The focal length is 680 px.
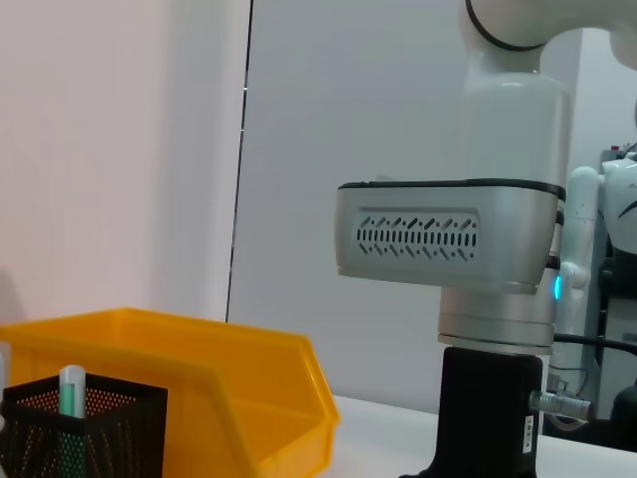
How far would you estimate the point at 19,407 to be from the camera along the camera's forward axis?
0.355 m

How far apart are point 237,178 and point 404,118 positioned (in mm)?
226

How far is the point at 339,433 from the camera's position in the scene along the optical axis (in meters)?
0.693

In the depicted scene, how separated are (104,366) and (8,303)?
0.584 feet

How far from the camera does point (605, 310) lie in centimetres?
237.8

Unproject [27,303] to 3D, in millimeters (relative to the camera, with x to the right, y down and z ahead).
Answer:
(-252, 56, 603)

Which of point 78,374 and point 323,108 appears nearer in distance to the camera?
point 78,374

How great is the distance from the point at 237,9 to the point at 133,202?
29.5 centimetres

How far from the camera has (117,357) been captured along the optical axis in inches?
17.61

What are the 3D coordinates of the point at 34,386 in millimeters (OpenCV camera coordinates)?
(-163, 85, 399)

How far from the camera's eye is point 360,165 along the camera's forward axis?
827 millimetres

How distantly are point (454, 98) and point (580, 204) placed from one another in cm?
159.0

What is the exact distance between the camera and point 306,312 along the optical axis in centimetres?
85.1

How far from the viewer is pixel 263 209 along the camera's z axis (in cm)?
86.9

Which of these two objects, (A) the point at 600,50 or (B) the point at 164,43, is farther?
(A) the point at 600,50

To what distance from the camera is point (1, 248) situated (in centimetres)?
57.3

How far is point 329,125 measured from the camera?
0.840 metres

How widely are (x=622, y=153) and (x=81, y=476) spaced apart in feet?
7.491

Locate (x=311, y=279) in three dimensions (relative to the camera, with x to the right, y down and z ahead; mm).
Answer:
(-8, 50, 848)

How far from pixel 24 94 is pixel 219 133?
0.288 meters

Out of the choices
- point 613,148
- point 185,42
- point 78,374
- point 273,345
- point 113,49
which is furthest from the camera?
point 613,148

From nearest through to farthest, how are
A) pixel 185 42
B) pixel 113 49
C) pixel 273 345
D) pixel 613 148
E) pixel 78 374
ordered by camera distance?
1. pixel 78 374
2. pixel 273 345
3. pixel 113 49
4. pixel 185 42
5. pixel 613 148
